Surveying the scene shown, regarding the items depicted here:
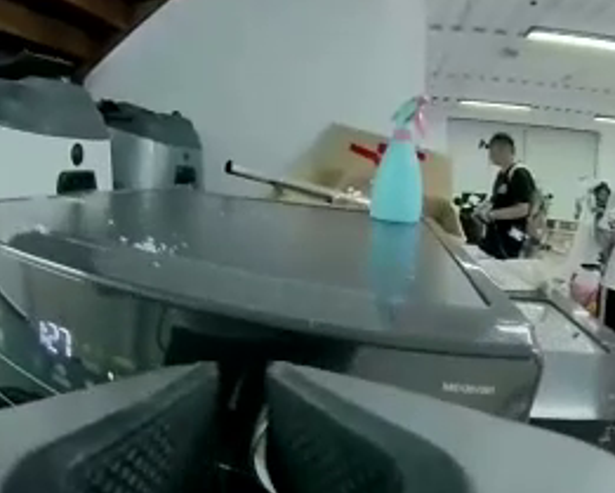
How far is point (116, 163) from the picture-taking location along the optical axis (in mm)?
1133

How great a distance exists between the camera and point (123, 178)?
45.46 inches

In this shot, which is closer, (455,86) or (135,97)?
(135,97)

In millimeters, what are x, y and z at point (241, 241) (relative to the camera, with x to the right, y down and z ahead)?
(-62, -4, 332)

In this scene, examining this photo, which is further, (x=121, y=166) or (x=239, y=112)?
(x=239, y=112)

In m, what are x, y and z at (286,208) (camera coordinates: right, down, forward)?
(-0.036, -0.066, 0.628)

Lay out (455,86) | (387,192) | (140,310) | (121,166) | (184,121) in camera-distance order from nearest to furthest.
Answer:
(140,310)
(387,192)
(121,166)
(184,121)
(455,86)

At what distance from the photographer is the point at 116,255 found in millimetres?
235

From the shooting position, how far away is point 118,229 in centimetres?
31.4

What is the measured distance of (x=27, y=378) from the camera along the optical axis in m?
0.219

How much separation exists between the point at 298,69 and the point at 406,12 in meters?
0.708

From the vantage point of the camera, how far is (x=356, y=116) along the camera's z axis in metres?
1.660

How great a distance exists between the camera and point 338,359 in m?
0.175

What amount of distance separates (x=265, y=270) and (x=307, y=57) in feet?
5.229

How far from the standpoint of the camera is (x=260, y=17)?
1.496 m

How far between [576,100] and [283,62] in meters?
5.336

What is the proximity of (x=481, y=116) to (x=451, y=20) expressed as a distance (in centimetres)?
279.8

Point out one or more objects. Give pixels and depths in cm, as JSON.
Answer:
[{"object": "lit display", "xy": [57, 338], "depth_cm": 20.2}]
